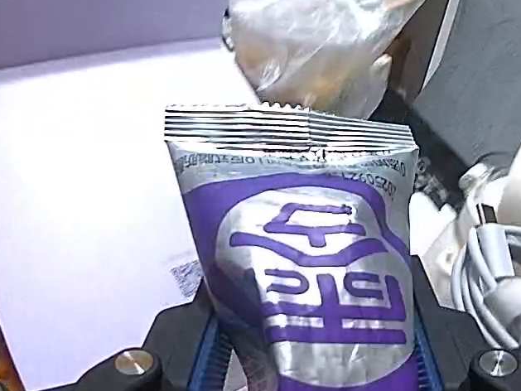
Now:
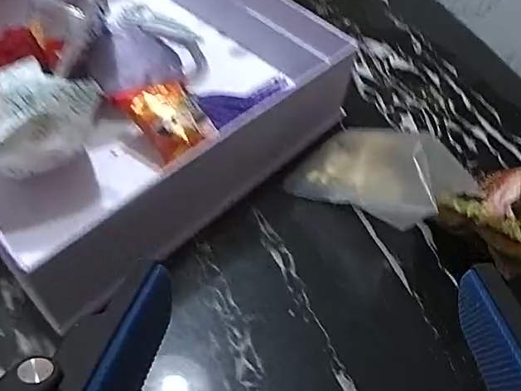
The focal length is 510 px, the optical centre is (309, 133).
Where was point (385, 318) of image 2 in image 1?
out of view
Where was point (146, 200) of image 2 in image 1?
out of view
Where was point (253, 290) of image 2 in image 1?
out of view
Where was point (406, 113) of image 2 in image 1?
out of view
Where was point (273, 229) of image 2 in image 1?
out of view
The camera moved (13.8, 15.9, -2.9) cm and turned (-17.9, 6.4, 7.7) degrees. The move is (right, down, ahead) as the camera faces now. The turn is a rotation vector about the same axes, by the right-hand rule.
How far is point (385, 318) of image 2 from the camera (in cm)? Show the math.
Match in image 1: out of view, so can't triangulate
Depth by eye: about 24.1 cm
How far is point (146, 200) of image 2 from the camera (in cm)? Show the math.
Match in image 1: out of view, so can't triangulate
Depth by eye: about 20.8 cm
